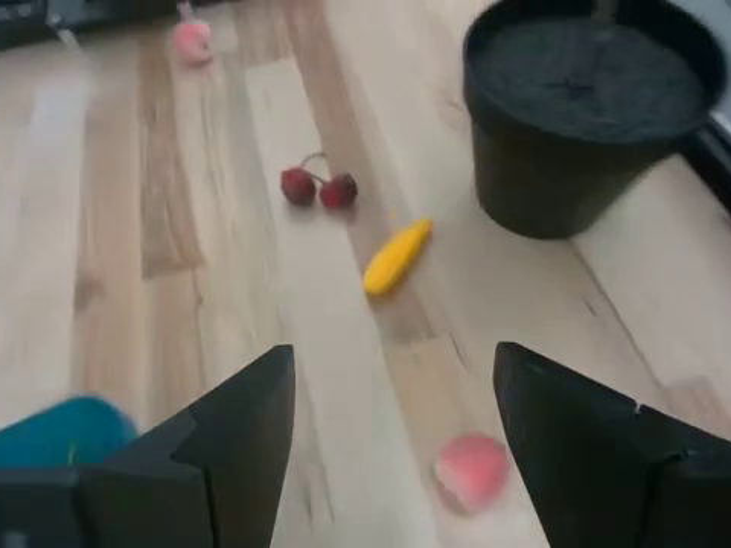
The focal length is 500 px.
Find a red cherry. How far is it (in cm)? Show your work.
Pixel: (297, 187)
Edge pixels: (292, 168), (304, 205)
Span in pixels = √((304 - 292)² + (205 - 168)²) = 39 px
True span ≈ 2.5 cm
Distance from the camera = focal length × true span / span in pixels = 500 × 2.5 / 39 = 32.1 cm
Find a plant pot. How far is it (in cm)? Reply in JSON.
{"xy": [555, 174], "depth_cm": 23.5}
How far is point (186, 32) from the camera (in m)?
0.395
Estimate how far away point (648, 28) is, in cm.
26.1
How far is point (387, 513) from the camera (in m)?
0.233
